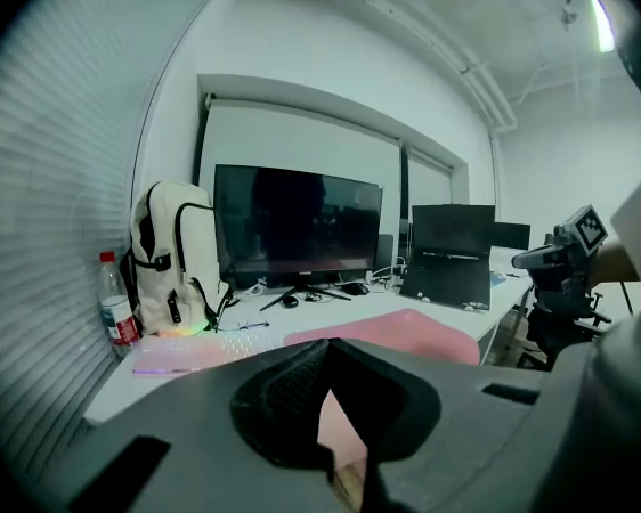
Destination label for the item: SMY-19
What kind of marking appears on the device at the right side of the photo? It bears a square black-and-white marker resembling a fiducial tag.
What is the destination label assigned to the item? The destination label assigned to the item is SMY-19.
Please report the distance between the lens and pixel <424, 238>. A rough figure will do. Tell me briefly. The camera is separated from pixel <424, 238> by 750 mm.
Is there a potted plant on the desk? No, there is no potted plant on the desk.
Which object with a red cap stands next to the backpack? A plastic bottle
